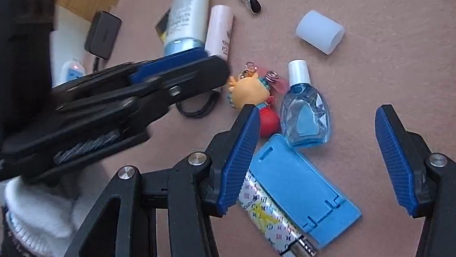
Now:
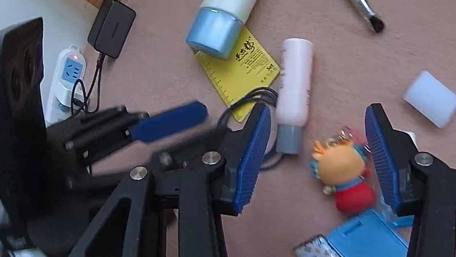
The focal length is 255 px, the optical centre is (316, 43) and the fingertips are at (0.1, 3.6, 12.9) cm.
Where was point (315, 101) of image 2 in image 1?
[235, 51]
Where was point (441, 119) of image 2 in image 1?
[327, 46]
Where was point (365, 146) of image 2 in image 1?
[268, 77]
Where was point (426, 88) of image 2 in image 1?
[314, 24]
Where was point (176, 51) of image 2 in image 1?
[150, 40]
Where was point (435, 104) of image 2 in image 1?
[322, 35]
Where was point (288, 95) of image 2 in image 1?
[210, 46]
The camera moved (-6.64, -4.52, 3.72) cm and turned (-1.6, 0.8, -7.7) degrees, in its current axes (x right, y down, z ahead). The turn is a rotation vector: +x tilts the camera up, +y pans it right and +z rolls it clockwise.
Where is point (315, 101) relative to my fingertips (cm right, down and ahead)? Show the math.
Same point in image 1: (235, 51)
Lens distortion: small
Without the rotation = (235, 51) rotated by (1.6, -0.8, 7.7) degrees = (231, 33)
Shift in x = 231 - 315 = -84 px
Pixels from centre = 231 - 316 = -85 px
Depth = (focal length * move right - pixels from centre * move ahead) / shift = (255 * (-6.64) - (-85) * 3.72) / (-84) = (-1693.2 - (-316.2)) / (-84) = -1377 / (-84) = 16.4 cm
Right of the camera = (x - centre x) * depth / focal length = (315 - 316) * 16.4 / 255 = -0.1 cm
Down from the camera = (y - centre y) * depth / focal length = (101 - 43) * 16.4 / 255 = 3.7 cm
From the fingertips = (right, down, depth) - fingertips = (-0.1, 3.7, 16.4) - (0.1, 3.6, 12.9) = (-0.2, 0.1, 3.5) cm
Would the fingertips close on that exact spot? no
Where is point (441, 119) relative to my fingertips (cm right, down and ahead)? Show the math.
Same point in image 1: (327, 46)
Lens distortion: too large to triangulate
Estimated depth: about 12.6 cm
Right of the camera: about 7.0 cm
Down from the camera: about 4.2 cm
From the fingertips = (right, down, depth) - fingertips = (7.0, 4.2, 12.6) - (0.1, 3.6, 12.9) = (6.9, 0.6, -0.3) cm
Would the fingertips close on that exact spot? no
